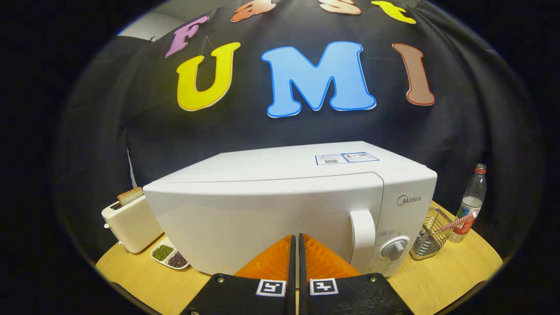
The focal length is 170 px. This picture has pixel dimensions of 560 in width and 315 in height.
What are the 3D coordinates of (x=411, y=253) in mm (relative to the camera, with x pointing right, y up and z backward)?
(267, -224, -205)

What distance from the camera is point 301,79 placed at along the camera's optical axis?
0.484 metres

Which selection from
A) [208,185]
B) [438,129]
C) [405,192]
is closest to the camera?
[405,192]

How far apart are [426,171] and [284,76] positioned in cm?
51.1

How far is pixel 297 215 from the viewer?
5.52 inches

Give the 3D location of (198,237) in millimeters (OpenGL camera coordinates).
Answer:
(-113, -117, -180)

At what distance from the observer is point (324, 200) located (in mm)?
132

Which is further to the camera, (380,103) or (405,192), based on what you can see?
(380,103)

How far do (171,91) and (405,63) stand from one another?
36.84 inches

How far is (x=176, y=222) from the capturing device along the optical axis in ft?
0.591

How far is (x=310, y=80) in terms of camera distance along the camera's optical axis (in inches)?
18.81

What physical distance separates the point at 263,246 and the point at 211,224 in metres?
0.065

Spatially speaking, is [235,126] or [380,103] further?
[235,126]

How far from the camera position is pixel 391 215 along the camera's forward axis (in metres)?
0.127

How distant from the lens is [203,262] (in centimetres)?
20.7

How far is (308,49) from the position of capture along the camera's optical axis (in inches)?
17.89

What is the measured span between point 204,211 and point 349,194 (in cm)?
14.8
